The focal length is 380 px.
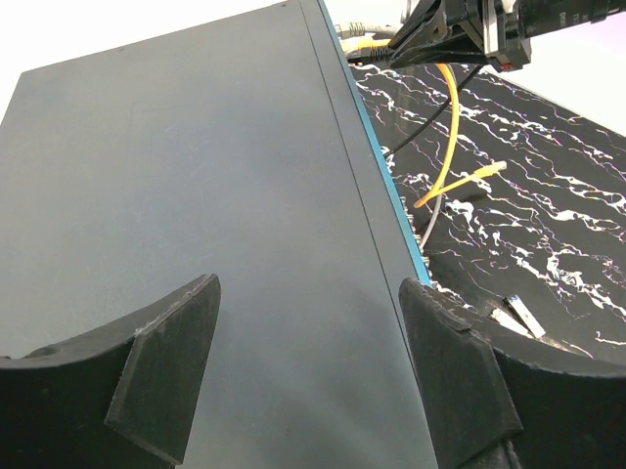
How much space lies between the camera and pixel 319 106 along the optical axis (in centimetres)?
26.4

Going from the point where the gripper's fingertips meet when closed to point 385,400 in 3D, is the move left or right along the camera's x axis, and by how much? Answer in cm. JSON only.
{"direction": "right", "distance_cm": 3.2}

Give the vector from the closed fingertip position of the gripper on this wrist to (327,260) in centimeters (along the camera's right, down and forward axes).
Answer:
(0.9, -0.8, 5.1)

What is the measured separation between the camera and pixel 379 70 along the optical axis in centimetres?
70.3

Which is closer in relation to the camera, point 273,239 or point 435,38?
point 273,239

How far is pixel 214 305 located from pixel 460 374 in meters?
0.091

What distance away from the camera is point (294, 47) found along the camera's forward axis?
0.305 meters

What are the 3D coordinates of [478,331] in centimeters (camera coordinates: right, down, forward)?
(3.9, 2.2, 9.1)

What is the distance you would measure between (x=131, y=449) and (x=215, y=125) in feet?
0.756

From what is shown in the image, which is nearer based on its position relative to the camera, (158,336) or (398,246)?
(158,336)

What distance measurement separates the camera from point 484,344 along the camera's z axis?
83mm

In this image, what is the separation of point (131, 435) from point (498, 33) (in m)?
0.225

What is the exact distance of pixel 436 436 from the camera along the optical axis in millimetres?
109

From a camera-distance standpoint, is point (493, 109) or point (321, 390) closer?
point (321, 390)

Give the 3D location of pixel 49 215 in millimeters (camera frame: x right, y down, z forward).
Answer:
(-177, -15, 252)

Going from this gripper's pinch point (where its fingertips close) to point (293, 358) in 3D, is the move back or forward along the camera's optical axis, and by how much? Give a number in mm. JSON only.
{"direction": "forward", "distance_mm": 28}

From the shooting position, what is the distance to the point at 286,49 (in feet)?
1.002

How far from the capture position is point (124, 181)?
25.8 cm

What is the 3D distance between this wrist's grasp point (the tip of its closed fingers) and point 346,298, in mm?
44

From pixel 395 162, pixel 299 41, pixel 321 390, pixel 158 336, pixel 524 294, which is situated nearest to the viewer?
pixel 158 336

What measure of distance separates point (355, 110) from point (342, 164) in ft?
0.157

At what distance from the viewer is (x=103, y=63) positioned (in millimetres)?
339

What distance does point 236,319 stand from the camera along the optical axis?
0.192 meters

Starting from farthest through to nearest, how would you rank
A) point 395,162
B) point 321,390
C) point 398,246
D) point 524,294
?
1. point 395,162
2. point 524,294
3. point 398,246
4. point 321,390

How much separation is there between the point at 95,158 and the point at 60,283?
10.0 cm

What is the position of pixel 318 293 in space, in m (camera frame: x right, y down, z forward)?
(0.002, 0.028, 0.192)

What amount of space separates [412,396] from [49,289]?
0.209 meters
